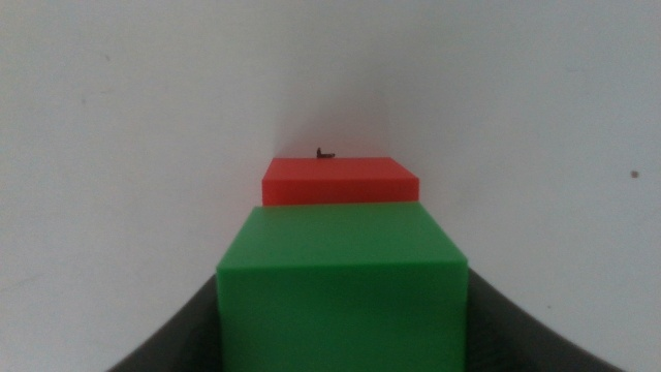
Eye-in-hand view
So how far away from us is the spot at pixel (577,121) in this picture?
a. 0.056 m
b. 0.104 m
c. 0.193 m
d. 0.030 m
c. 0.193 m
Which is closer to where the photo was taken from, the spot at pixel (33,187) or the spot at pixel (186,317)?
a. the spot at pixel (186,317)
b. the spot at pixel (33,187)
a. the spot at pixel (186,317)
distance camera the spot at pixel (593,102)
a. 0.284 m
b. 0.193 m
b. 0.193 m
